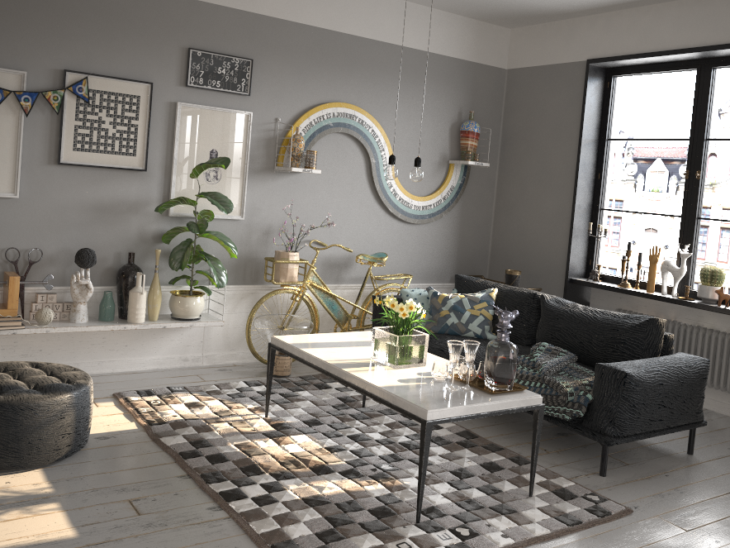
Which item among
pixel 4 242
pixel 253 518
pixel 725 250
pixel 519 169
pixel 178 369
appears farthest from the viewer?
pixel 725 250

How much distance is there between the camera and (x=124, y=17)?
4.75 meters

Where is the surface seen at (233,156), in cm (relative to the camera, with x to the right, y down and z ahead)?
(-97, -86, 532)

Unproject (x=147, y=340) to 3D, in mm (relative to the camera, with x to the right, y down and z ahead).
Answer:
(-1536, 463, 5196)

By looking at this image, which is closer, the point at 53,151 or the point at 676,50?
the point at 53,151

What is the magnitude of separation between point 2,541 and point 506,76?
5574mm

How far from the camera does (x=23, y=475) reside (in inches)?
132

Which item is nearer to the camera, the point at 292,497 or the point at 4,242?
the point at 292,497

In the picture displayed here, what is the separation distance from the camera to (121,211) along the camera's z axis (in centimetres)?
495

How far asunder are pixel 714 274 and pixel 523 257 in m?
1.74

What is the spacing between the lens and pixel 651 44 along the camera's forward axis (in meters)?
5.52

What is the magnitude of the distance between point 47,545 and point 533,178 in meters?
4.95

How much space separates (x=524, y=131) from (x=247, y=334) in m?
3.13

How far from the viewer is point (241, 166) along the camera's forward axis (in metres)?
5.37

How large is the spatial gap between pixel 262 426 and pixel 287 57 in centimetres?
279

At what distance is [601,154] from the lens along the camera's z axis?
615 centimetres

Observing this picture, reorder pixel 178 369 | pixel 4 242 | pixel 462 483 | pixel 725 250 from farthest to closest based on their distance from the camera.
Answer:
pixel 725 250 → pixel 178 369 → pixel 4 242 → pixel 462 483

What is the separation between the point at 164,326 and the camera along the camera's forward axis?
494 centimetres

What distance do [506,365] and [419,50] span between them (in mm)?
3538

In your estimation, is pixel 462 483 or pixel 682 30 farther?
pixel 682 30

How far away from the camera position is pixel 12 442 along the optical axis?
3.32m

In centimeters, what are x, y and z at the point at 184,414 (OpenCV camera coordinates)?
(-104, 81, 428)

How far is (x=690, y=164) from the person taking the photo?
216 inches
